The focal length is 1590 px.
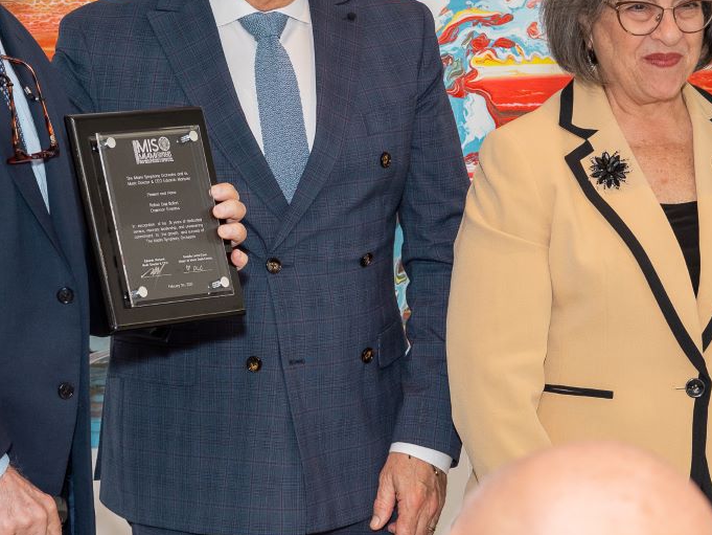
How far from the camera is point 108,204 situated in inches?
98.1

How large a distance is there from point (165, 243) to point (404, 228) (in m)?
0.53

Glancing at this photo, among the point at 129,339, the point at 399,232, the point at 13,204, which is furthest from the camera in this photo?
the point at 399,232

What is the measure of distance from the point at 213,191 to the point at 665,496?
1503 mm

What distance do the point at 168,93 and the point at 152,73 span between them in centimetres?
5

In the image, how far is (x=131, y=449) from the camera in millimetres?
2829

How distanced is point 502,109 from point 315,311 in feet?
4.58

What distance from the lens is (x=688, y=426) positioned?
2.58 meters

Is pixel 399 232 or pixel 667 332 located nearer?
pixel 667 332

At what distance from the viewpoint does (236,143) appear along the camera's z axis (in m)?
2.73

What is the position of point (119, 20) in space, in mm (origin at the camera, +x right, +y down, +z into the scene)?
(-411, -431, 2808)

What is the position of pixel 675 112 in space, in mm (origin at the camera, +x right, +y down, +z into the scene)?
(564, -273, 2772)

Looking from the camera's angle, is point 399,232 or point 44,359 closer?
point 44,359

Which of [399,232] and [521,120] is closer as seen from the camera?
[521,120]

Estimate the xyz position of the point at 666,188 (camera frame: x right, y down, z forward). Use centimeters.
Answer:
(53, -13, 267)

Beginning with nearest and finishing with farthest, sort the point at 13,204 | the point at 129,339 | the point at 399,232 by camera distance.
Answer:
the point at 13,204, the point at 129,339, the point at 399,232

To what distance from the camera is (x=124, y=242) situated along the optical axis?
2.50 m

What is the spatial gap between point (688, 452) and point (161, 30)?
1.15 m

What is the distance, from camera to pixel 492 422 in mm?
2544

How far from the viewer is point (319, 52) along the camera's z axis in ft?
9.23

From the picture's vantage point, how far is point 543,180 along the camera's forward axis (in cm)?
261

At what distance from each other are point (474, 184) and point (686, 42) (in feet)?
1.42

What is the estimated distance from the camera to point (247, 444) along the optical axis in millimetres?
2725
